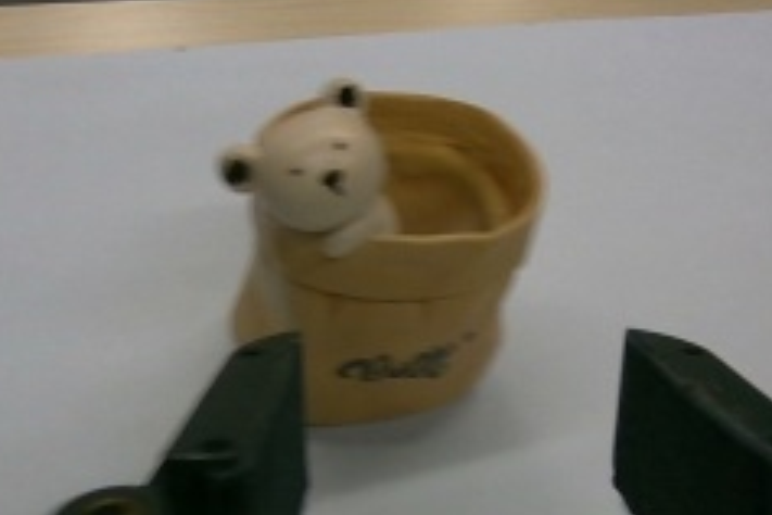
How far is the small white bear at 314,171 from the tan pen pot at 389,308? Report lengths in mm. 46 millimeters.
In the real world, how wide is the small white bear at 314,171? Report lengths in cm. 2.8 centimeters.
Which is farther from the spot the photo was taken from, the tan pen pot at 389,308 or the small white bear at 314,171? The tan pen pot.
